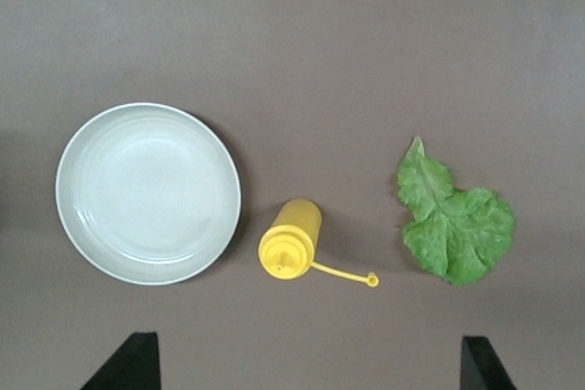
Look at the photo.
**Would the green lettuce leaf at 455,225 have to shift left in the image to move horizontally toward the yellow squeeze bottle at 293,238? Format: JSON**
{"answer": "yes"}

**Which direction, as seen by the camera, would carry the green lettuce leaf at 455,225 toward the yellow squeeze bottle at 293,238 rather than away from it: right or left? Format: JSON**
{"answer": "left"}

